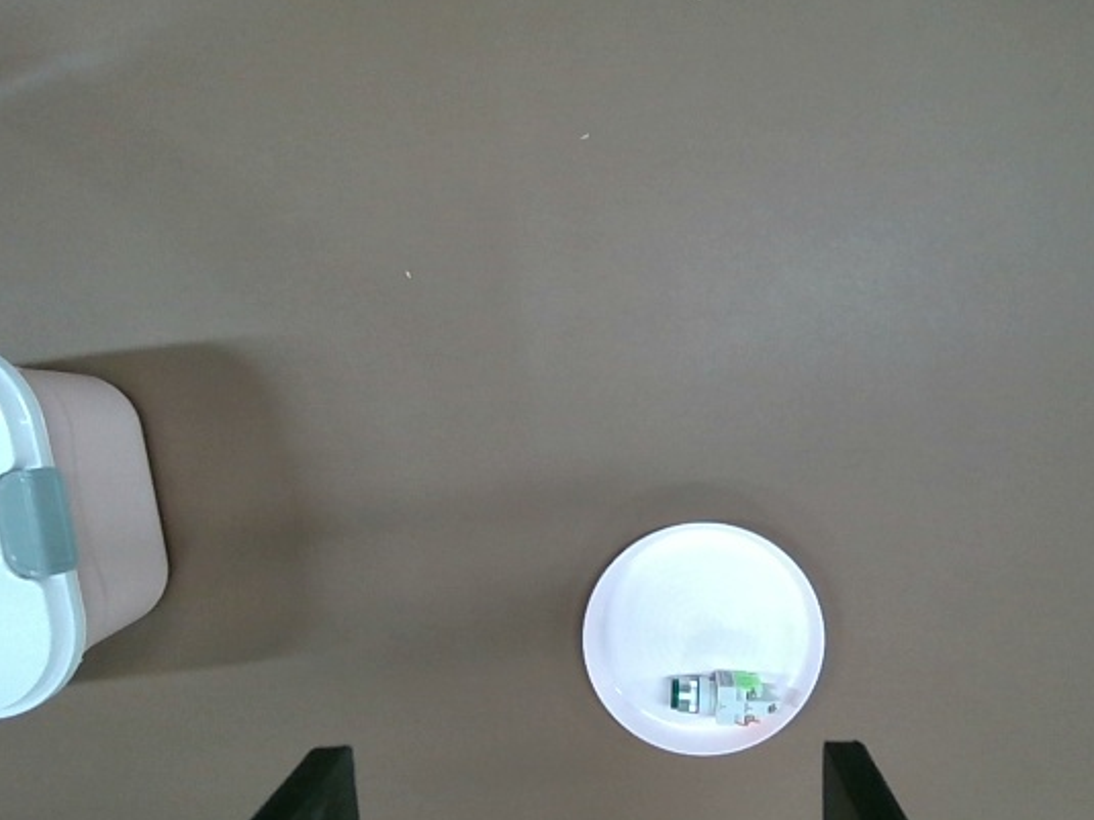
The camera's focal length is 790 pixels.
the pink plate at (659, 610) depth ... 24 inches.
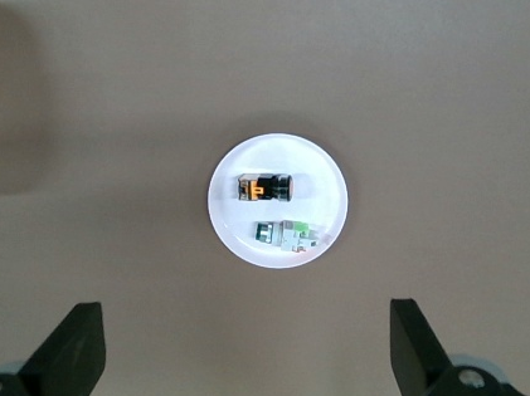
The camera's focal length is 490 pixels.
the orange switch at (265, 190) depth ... 24 inches.
